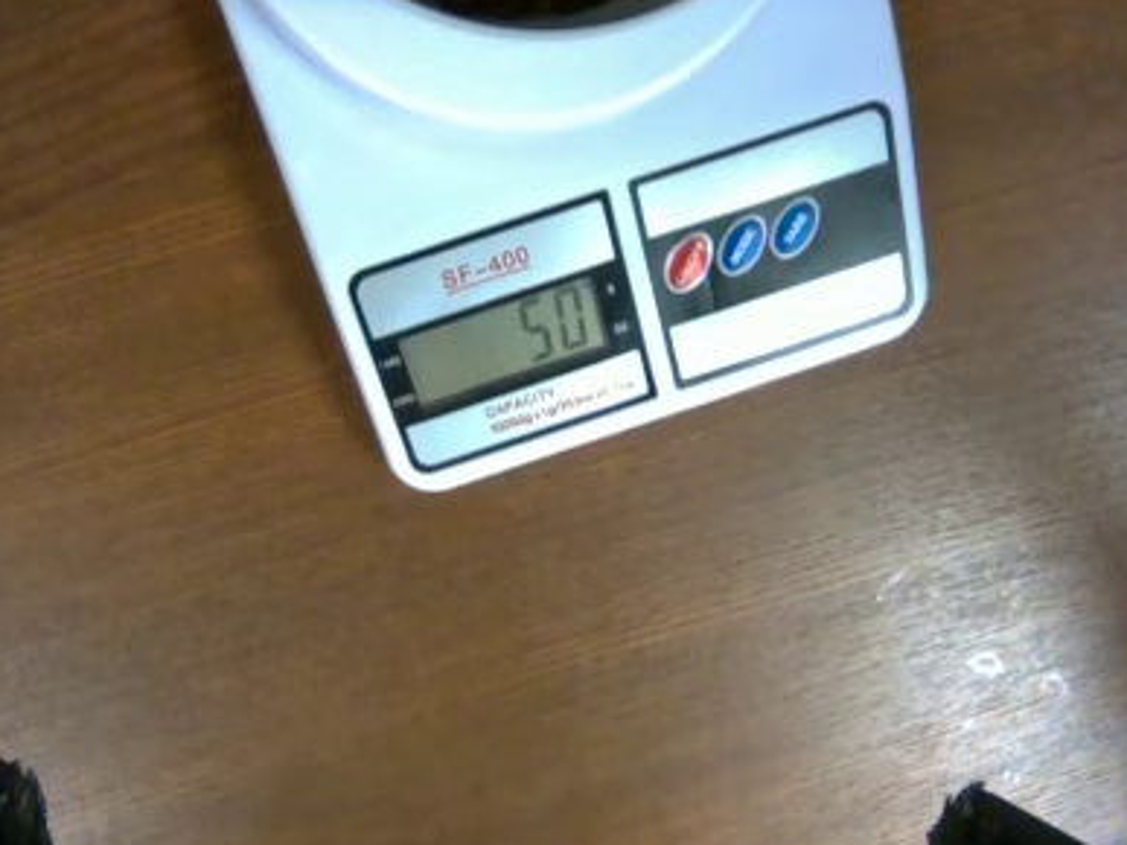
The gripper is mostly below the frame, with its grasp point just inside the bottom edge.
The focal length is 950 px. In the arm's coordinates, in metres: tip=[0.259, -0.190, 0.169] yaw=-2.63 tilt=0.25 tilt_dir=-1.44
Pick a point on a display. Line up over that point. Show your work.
Display: pixel (540, 327)
Going straight down, the gripper lands at: (441, 489)
Offset right in the picture ≈ 0.024 m
Offset up in the picture ≈ 0.044 m
Picture right, in the arm's axes = (cos(yaw), sin(yaw)) = (cos(-2.63), sin(-2.63)) = (-0.872, -0.490)
Picture up, in the arm's axes = (-sin(yaw), cos(yaw)) = (0.490, -0.872)
Move = offset right × picture right + offset up × picture up = 0.024 × (-0.872, -0.490) + 0.044 × (0.490, -0.872) = (0.001, -0.050) m
Target = tip + move = (0.259, -0.190) + (0.001, -0.050) = (0.260, -0.240) m
Distance to move = √(0.001² + (-0.050)²) = 0.050 m
Already lined up (within 0.02 m)? 0.050 ≥ 0.02, so no
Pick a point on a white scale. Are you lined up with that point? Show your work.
White scale: pixel (604, 196)
Going straight down, the gripper lands at: (441, 489)
Offset right in the picture ≈ 0.039 m
Offset up in the picture ≈ 0.076 m
Picture right, in the arm's axes = (cos(yaw), sin(yaw)) = (cos(-2.63), sin(-2.63)) = (-0.872, -0.490)
Picture up, in the arm's axes = (-sin(yaw), cos(yaw)) = (0.490, -0.872)
Move = offset right × picture right + offset up × picture up = 0.039 × (-0.872, -0.490) + 0.076 × (0.490, -0.872) = (0.003, -0.085) m
Target = tip + move = (0.259, -0.190) + (0.003, -0.085) = (0.262, -0.275) m
Distance to move = √(0.003² + (-0.085)²) = 0.085 m
Lined up (within 0.02 m)? 0.085 ≥ 0.02, so no
